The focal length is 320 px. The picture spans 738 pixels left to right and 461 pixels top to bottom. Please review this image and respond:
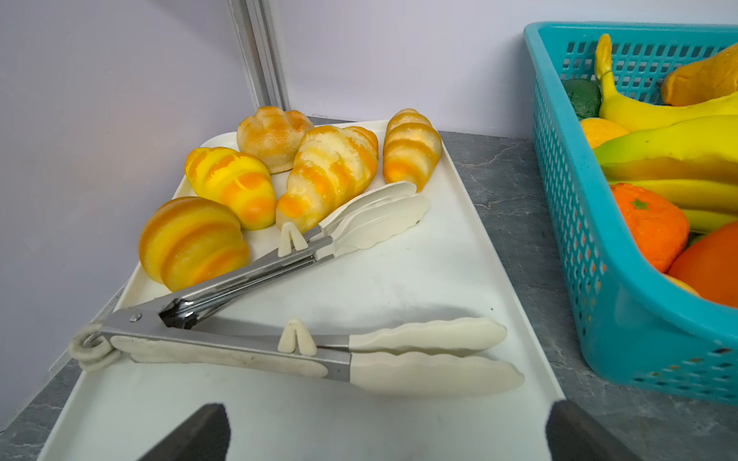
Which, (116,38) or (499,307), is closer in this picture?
(499,307)

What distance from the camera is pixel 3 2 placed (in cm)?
20.5

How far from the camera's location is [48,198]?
0.236 m

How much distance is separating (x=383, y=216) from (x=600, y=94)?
0.789 ft

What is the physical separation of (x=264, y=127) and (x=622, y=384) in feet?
1.123

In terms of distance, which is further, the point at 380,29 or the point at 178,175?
the point at 380,29

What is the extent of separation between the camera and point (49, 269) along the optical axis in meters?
0.241

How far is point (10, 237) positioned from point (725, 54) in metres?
0.564

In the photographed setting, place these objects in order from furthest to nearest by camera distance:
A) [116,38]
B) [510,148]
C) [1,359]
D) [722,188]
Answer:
[510,148] > [116,38] > [1,359] > [722,188]

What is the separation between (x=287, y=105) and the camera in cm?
47.4

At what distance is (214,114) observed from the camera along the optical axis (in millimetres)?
376

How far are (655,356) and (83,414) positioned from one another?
29.9 cm

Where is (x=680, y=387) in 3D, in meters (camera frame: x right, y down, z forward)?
(0.166, 0.078, 0.165)

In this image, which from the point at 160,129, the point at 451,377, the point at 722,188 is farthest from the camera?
the point at 160,129

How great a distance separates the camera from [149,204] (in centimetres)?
31.0

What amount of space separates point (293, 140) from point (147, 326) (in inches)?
8.04

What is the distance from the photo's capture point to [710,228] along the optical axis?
212 mm

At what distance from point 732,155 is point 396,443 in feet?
0.793

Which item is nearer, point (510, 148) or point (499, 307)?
point (499, 307)

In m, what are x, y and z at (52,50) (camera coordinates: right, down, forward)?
(-0.213, -0.114, 0.230)

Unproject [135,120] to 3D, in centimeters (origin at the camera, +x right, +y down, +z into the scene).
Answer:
(-20.1, -8.9, 28.9)

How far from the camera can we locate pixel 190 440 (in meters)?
0.079

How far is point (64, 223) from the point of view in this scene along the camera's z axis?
246 millimetres
